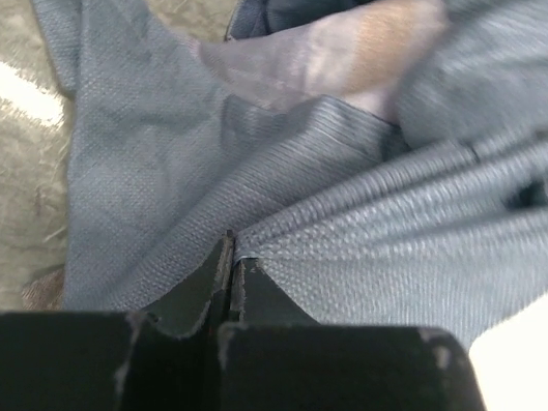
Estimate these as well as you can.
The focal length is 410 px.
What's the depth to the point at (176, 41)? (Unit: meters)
0.268
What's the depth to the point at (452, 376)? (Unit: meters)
0.032
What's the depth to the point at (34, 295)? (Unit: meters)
0.254
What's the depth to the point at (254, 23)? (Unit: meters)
0.287
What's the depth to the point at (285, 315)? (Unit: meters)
0.080
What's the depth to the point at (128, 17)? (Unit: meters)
0.251
